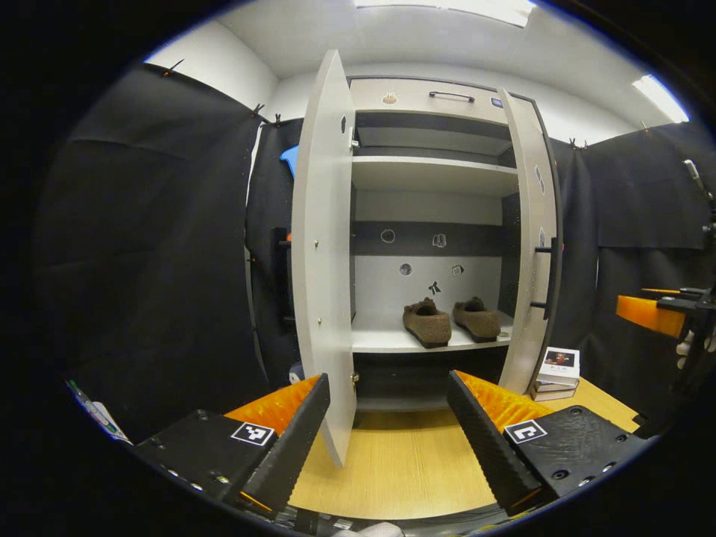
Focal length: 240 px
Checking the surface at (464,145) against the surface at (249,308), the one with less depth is the surface at (464,145).
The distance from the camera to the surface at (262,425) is 82 mm.
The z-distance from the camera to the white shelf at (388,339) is 568 mm.
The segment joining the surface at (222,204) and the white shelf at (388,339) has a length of 937 mm.
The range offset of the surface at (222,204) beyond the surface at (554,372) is 425 mm.
